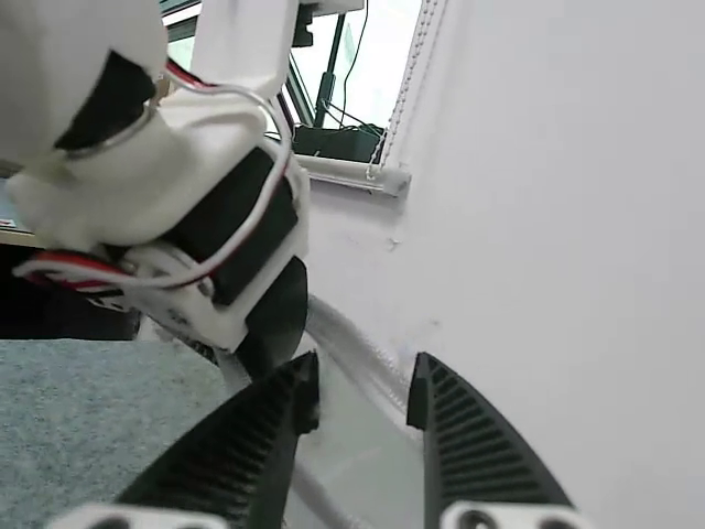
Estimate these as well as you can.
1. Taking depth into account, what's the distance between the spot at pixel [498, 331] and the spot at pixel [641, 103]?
24.5 cm
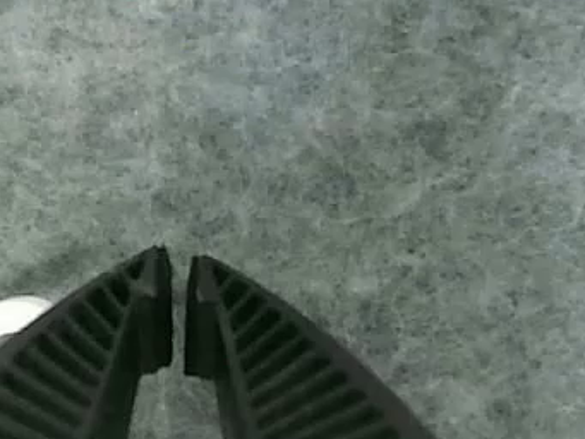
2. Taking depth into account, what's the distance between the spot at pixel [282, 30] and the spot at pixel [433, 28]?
2.9 cm
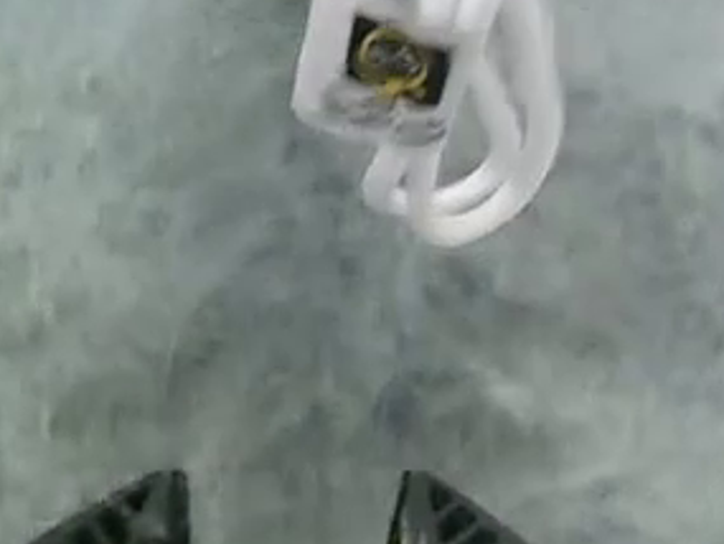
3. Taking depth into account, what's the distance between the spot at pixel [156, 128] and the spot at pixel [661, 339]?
12.6 cm
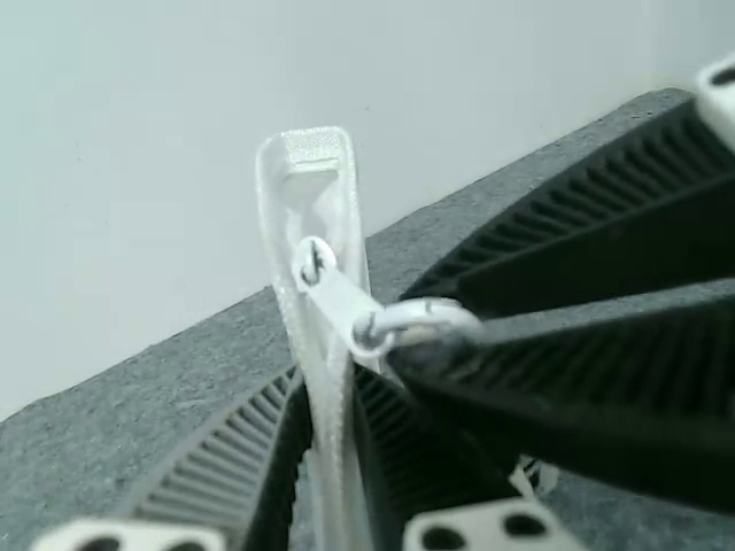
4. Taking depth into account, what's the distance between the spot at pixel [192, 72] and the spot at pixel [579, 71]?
42.0 cm
